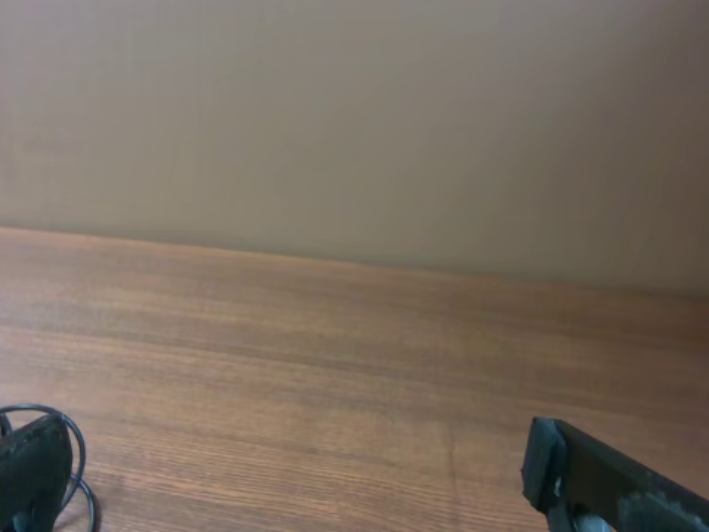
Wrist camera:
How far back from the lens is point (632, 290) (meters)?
0.650 m.
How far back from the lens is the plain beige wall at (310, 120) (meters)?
0.575 m.
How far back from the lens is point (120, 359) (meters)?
0.399 m.
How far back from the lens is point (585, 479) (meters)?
0.083 m.
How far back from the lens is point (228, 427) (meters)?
0.344 m.
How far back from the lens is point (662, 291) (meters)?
0.657 m.
